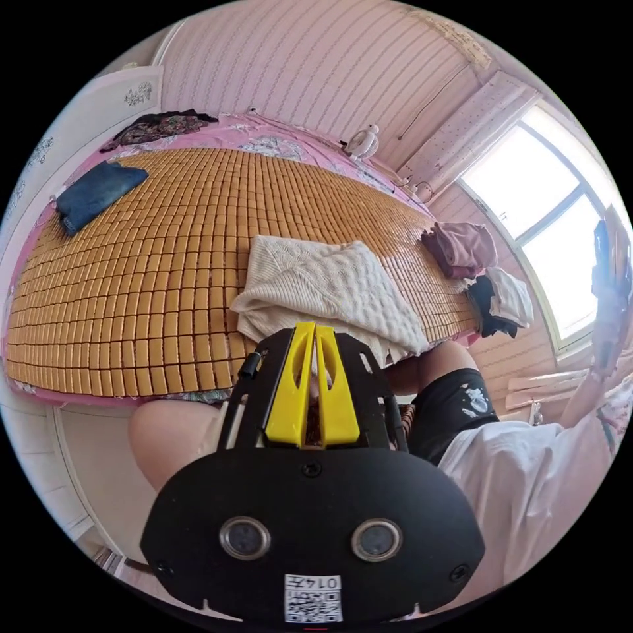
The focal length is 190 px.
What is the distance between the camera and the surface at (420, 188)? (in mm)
1436mm.
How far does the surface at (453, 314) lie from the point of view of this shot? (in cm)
61.5cm.
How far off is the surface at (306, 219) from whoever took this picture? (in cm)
46.6cm.
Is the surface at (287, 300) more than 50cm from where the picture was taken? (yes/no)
No.
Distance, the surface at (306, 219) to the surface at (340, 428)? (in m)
0.519m.
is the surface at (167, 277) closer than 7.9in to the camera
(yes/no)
No.
